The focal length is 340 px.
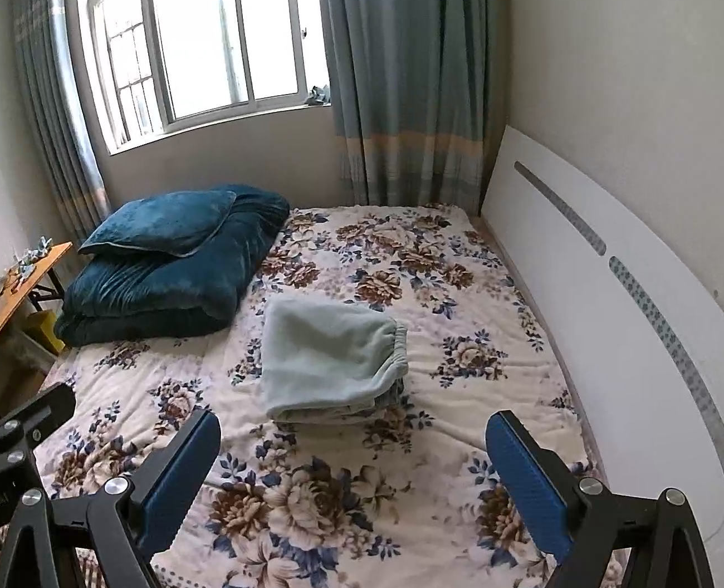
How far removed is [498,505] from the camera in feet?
1.90

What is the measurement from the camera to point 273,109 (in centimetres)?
154.2

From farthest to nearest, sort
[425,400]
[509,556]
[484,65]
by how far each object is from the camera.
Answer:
[484,65] > [425,400] > [509,556]

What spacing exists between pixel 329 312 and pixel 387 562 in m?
0.53

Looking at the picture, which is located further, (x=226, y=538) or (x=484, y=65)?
(x=484, y=65)

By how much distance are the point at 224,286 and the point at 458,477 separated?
2.828 feet

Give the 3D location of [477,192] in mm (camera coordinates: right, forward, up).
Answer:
(588, 1624, 523)

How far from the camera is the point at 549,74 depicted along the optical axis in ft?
3.18

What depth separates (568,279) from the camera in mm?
922

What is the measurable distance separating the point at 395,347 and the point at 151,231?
0.96 metres

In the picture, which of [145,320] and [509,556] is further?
[145,320]

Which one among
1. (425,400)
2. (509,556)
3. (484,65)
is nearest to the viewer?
(509,556)

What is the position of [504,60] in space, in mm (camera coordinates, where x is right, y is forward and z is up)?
(687, 1251, 1130)

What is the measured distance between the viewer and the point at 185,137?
1.55m

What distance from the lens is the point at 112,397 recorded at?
0.81 m

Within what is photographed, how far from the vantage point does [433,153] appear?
157.6 cm

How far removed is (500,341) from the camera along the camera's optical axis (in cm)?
94.9

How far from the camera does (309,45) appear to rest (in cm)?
140.2

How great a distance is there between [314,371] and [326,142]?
52.69 inches

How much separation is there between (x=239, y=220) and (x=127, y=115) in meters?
1.38

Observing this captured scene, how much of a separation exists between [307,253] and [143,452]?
3.035ft

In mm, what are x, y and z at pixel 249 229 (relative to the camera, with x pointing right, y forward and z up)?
(-433, 1258, 255)

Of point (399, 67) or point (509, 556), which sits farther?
point (399, 67)
